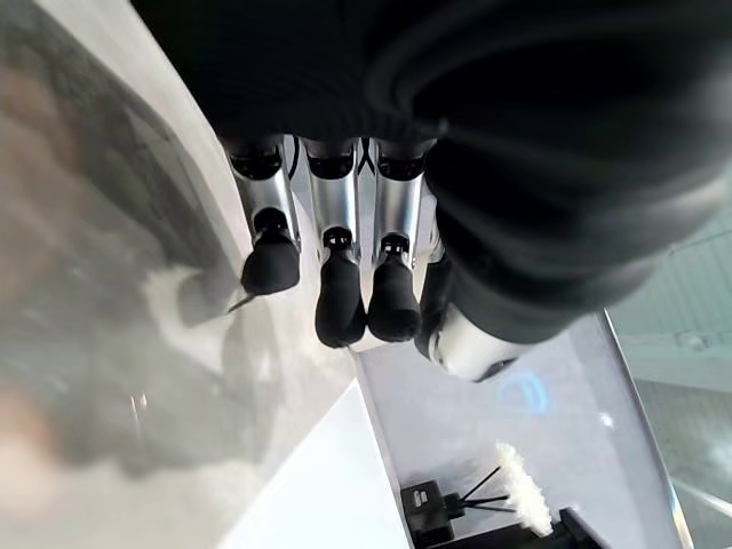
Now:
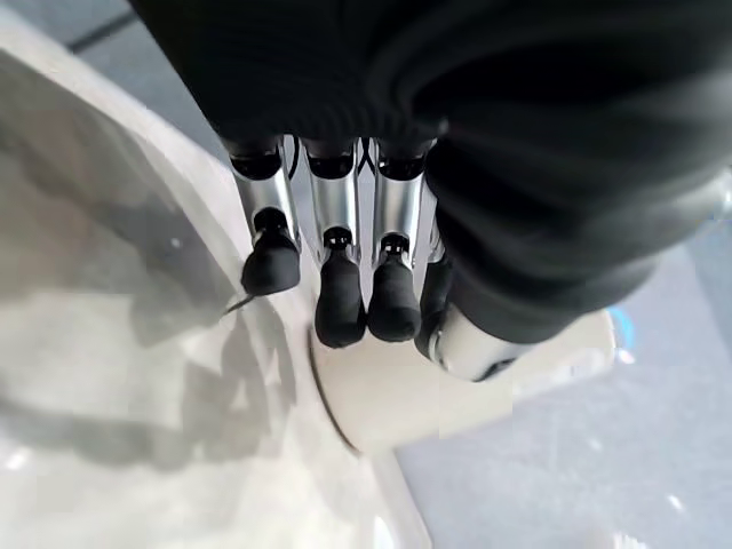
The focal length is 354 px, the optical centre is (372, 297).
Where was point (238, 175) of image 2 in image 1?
on the gripper
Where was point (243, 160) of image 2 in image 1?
on the gripper
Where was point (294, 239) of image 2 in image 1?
on the gripper
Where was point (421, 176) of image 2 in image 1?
on the gripper
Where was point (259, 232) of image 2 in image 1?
on the gripper
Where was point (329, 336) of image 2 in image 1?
on the gripper
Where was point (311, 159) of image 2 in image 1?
on the gripper
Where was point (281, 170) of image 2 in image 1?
on the gripper
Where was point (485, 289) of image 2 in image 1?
on the gripper
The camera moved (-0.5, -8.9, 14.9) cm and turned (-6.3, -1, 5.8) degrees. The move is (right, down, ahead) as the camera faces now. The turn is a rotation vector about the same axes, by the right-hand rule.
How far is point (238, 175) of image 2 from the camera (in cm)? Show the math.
In image 1: it moves with the camera, so can't triangulate
Depth ≈ 11.6 cm
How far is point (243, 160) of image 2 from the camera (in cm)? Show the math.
In image 1: it moves with the camera, so can't triangulate
Depth ≈ 11.1 cm
